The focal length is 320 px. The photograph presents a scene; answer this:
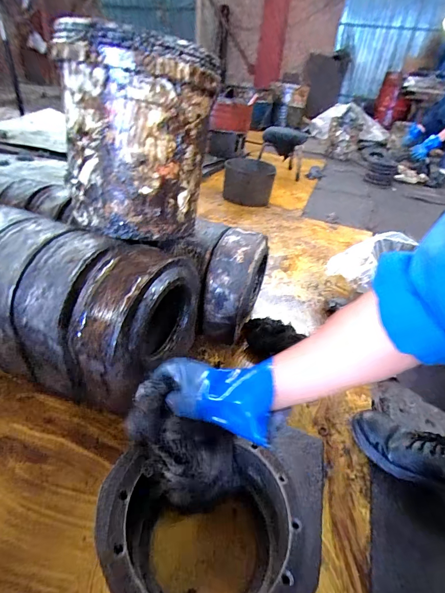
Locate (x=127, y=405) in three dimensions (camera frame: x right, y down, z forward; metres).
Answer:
(-0.196, 0.226, 0.669)

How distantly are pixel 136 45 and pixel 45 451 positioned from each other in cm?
69.2

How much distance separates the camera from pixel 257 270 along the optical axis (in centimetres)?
76.9

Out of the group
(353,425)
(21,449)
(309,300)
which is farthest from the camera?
(309,300)

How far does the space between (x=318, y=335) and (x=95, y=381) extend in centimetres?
41.3

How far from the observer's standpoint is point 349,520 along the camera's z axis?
1.757 feet

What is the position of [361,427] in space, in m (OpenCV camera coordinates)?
(0.277, 0.262, 0.646)

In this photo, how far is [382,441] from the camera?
0.62m

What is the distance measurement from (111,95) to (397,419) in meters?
0.85

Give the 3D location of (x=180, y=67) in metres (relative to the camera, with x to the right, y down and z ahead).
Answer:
(-0.069, -0.372, 0.525)

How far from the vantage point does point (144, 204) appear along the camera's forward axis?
24.71 inches

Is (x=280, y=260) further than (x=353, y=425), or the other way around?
(x=280, y=260)

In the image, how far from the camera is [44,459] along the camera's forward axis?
57.5 cm

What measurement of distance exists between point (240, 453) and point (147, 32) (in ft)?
2.19

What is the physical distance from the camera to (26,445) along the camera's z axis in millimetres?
592

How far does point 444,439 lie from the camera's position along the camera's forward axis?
0.57m

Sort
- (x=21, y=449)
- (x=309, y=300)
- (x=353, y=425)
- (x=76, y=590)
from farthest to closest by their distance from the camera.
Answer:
(x=309, y=300)
(x=353, y=425)
(x=21, y=449)
(x=76, y=590)

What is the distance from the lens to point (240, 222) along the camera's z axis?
5.176 feet

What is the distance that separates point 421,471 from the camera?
0.57 meters

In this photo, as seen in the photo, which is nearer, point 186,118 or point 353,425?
point 186,118

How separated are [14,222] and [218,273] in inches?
17.16

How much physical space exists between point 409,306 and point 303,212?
62.55 inches

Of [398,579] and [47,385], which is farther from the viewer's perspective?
[47,385]
